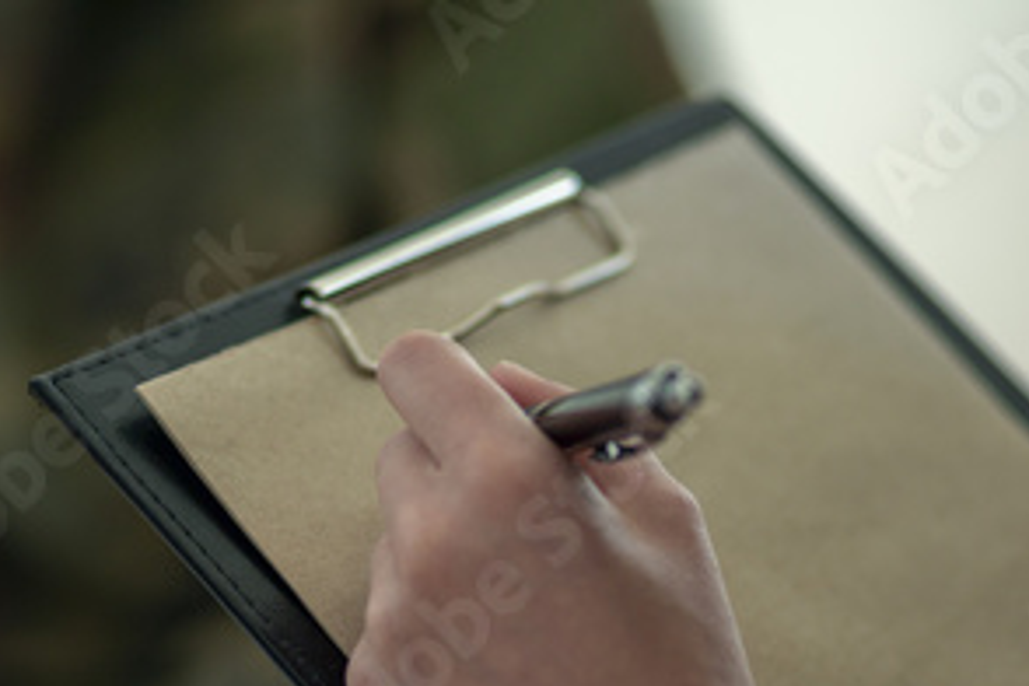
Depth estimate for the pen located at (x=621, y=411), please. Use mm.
468 millimetres.
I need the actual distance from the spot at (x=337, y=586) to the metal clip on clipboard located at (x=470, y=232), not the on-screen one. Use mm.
112 millimetres.
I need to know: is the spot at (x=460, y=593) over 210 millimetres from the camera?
Yes.
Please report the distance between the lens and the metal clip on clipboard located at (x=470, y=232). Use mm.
589 millimetres.
